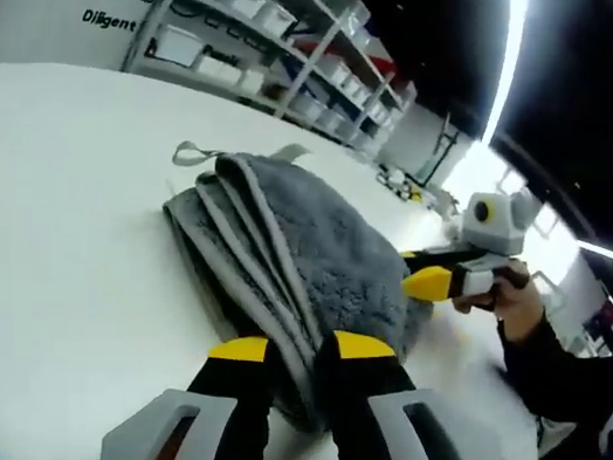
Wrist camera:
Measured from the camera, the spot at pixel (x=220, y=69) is 1824 mm away.
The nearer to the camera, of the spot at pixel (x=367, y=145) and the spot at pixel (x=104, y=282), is the spot at pixel (x=104, y=282).
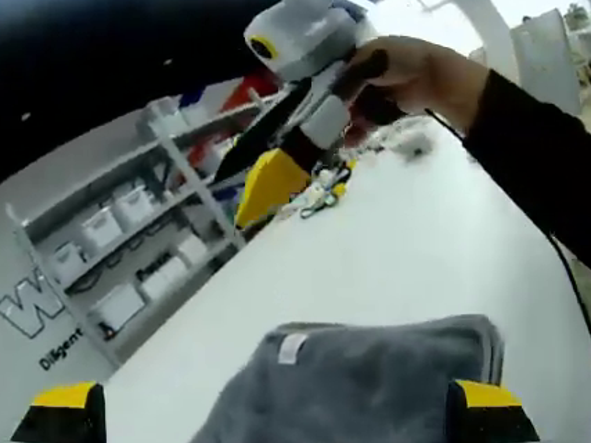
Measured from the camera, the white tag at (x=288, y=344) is 376 mm away.
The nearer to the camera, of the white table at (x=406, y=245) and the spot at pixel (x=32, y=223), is the white table at (x=406, y=245).
